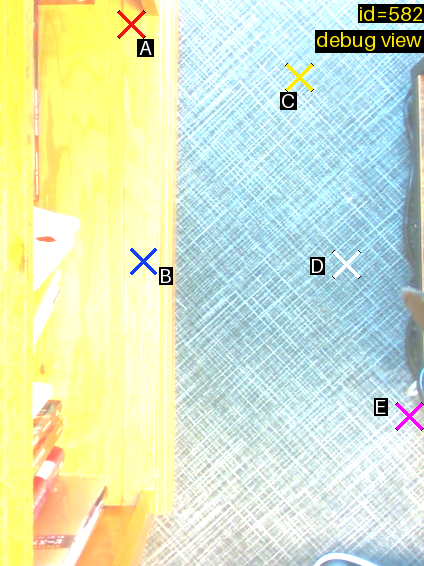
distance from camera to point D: 94.2cm
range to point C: 95.4cm
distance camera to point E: 93.9cm
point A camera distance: 84.6cm
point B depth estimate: 84.5cm
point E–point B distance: 53.4cm
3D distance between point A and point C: 30.5cm
